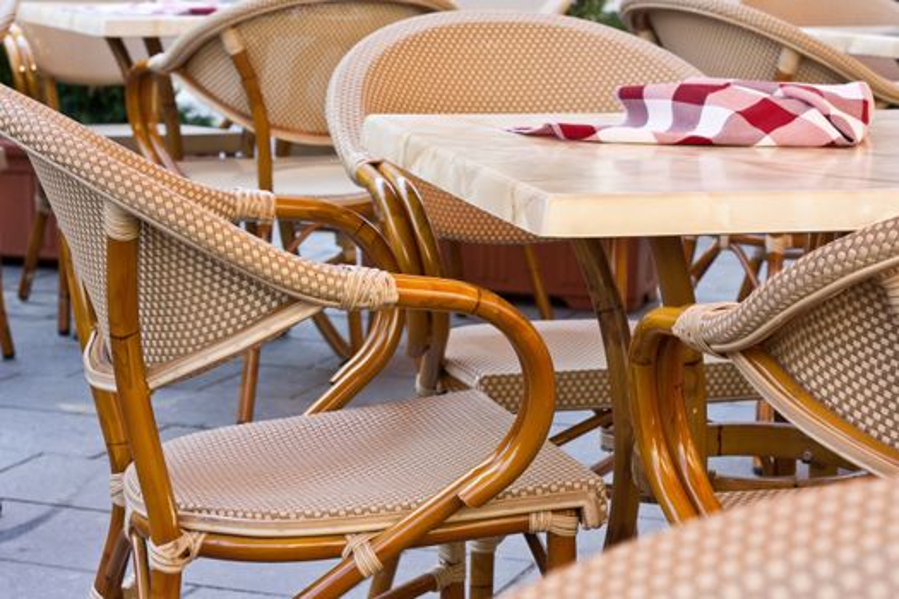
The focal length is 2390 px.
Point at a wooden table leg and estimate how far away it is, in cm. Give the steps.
Pixel: (617, 384)
Endpoints: (596, 240), (627, 538)
Size in pixels = sqrt((627 - 596)^2 + (538 - 240)^2) = 300 px
Real size: about 32.6 cm
Distance from the camera = focal length * real size / size in pixels = 2390 * 32.6 / 300 = 259.7 cm
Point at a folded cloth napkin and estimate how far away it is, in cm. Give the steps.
Pixel: (732, 113)
Endpoints: (512, 130), (872, 110)
Size in pixels = sqrt((872 - 512)^2 + (130 - 110)^2) = 361 px
Real size: about 37.6 cm
Distance from the camera = focal length * real size / size in pixels = 2390 * 37.6 / 361 = 248.9 cm
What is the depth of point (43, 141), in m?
2.186
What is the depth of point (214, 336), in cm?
226.0
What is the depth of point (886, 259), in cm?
182.2
